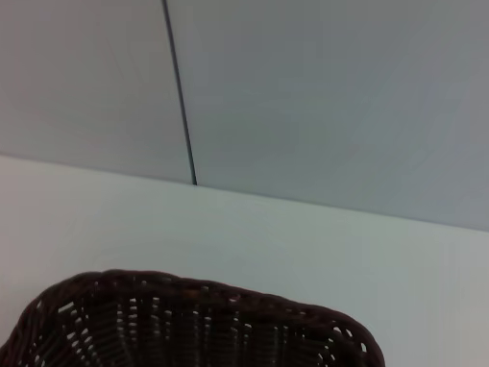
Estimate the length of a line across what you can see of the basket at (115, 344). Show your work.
Actual size ≈ 19.9 cm
Edges: (3, 345), (378, 345)
Size in the image = 378 - 3 = 375 px
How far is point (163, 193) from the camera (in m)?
0.515
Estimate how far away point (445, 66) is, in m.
0.381
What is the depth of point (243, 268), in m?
0.460
